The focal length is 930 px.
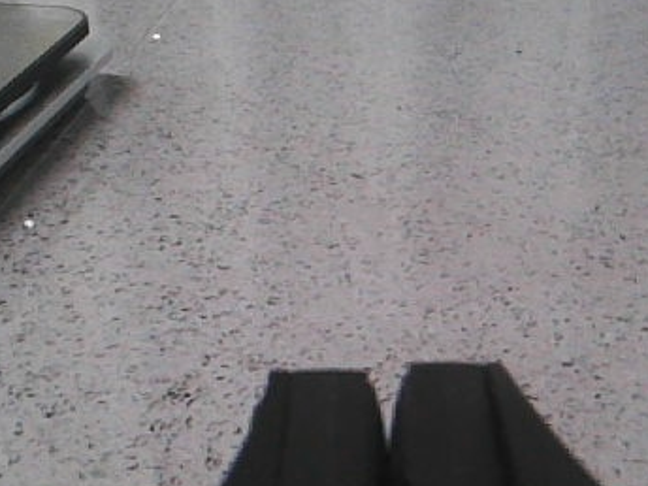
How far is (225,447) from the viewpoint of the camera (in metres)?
0.235

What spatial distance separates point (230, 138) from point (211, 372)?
0.153 metres

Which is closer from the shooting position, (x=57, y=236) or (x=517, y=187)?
(x=57, y=236)

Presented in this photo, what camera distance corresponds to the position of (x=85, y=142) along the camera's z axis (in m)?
0.388

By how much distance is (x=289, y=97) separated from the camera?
0.431 m

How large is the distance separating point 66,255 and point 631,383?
0.181 meters

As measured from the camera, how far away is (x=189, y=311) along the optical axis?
28.4 centimetres

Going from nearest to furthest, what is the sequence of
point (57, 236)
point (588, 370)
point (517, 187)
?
point (588, 370) < point (57, 236) < point (517, 187)

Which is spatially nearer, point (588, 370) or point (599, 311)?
point (588, 370)

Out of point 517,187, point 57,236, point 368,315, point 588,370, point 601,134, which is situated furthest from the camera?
point 601,134

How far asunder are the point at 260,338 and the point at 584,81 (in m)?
0.252

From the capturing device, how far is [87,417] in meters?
0.244

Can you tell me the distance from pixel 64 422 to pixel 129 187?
129 millimetres

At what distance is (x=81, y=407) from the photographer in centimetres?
24.8

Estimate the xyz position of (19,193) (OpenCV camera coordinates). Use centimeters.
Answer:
(-11.2, -1.9, 34.9)

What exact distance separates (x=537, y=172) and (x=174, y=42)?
22.7cm

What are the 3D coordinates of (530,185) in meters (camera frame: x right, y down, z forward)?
(0.079, -0.022, 0.352)

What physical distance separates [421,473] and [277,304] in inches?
7.82

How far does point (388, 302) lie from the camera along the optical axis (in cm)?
28.7

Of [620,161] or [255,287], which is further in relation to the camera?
[620,161]

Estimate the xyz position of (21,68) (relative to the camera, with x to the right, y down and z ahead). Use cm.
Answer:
(-11.4, -6.6, 35.5)

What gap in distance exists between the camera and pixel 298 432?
0.095 metres

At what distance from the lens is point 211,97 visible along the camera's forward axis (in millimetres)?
431
